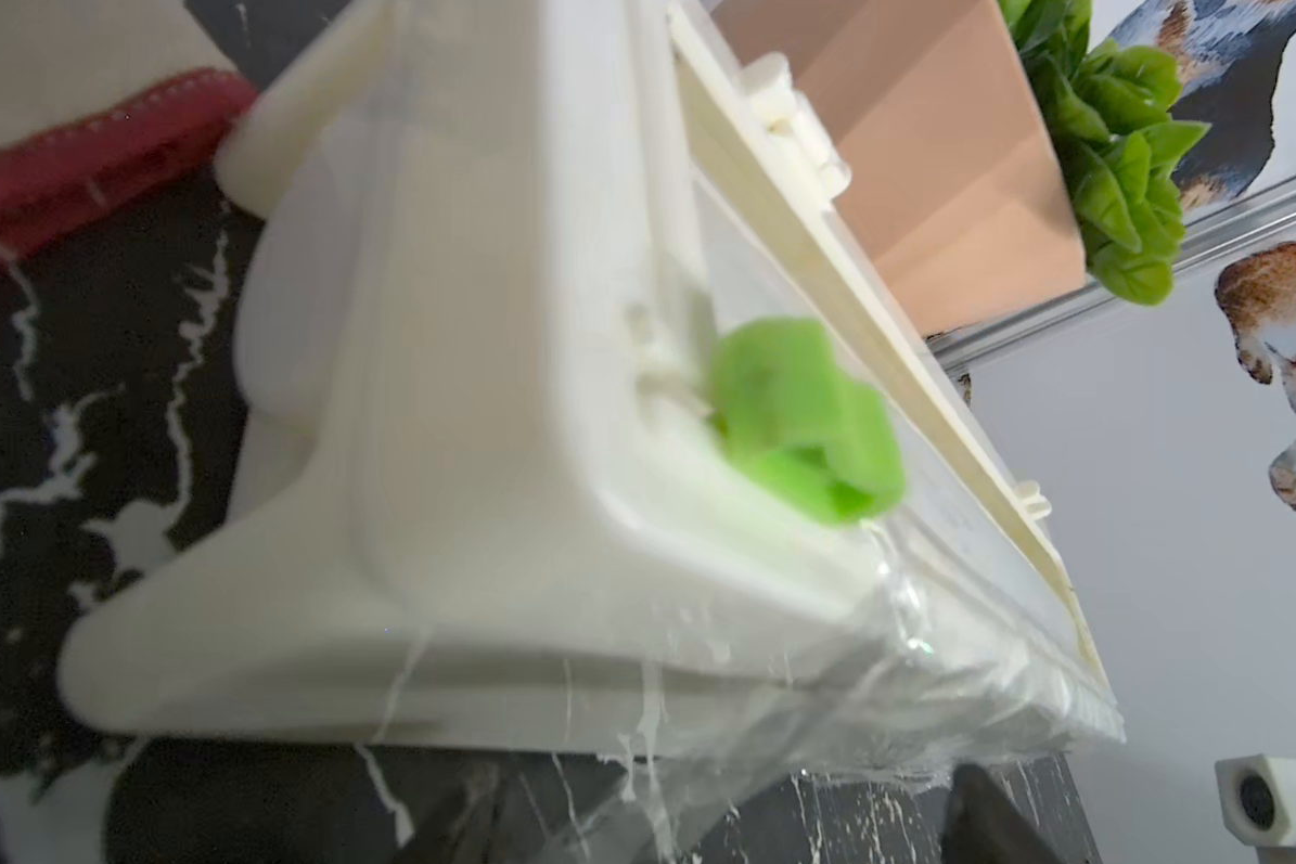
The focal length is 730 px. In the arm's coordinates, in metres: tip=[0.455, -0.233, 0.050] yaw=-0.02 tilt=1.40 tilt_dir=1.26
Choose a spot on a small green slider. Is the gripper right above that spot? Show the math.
Small green slider: at (806, 422)
Going straight down, the gripper lands at: (494, 854)
Error right in the picture ≈ -0.048 m (as if seen from straight overhead; perspective puts the point's pixel right of the landing spot)
Error up in the picture ≈ 0.010 m
Picture right, in the arm's axes = (cos(yaw), sin(yaw)) = (cos(-0.02), sin(-0.02)) = (1.000, -0.020)
Picture up, in the arm's axes = (-sin(yaw), cos(yaw)) = (0.020, 1.000)
Move = error right × picture right + error up × picture up = -0.048 × (1.000, -0.020) + 0.010 × (0.020, 1.000) = (-0.048, 0.011) m
Goal = tip + move = (0.455, -0.233) + (-0.048, 0.011) = (0.407, -0.222) m
Distance to move = √((-0.048)² + 0.011²) = 0.049 m
Lined up (within 0.02 m)? 0.049 ≥ 0.02, so no
